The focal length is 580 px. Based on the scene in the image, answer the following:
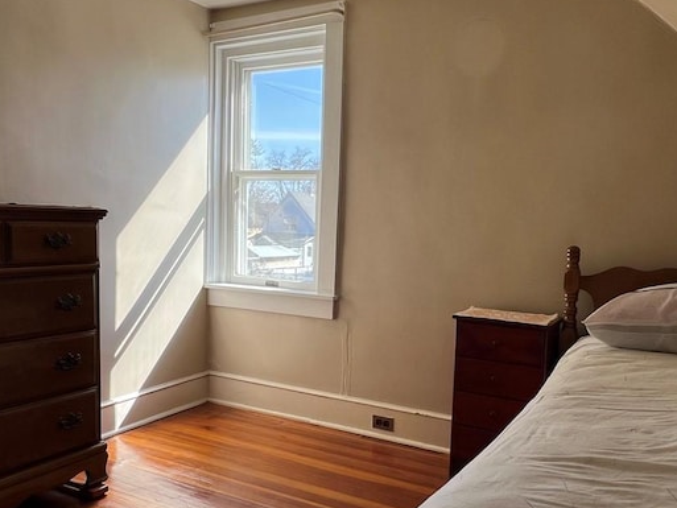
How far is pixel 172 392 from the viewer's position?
3.36m

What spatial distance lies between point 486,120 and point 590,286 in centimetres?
93

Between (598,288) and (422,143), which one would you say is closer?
(598,288)

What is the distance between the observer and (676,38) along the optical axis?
238 cm

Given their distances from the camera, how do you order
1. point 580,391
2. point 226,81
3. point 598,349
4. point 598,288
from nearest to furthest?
point 580,391 < point 598,349 < point 598,288 < point 226,81

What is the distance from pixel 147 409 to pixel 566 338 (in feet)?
7.34

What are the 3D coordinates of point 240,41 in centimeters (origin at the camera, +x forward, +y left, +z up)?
(344, 58, 126)

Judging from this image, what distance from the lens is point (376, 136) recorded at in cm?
306

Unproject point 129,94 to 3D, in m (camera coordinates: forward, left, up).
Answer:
(3.05, 1.09, 0.83)

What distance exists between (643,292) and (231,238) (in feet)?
7.71

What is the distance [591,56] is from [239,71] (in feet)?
6.66

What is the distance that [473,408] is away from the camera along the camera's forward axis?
2.50m

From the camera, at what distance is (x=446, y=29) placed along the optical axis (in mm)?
2862

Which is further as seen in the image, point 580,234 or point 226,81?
point 226,81

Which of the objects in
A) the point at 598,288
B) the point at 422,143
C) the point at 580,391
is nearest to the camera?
the point at 580,391

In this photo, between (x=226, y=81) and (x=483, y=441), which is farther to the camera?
(x=226, y=81)

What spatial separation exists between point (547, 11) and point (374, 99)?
92 cm

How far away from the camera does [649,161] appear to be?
2469mm

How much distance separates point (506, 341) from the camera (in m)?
2.43

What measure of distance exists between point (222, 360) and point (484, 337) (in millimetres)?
1797

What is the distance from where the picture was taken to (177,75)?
3.33m

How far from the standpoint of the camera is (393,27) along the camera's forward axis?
9.82 feet

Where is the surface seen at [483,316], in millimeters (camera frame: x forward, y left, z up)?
(2519, -639, -273)
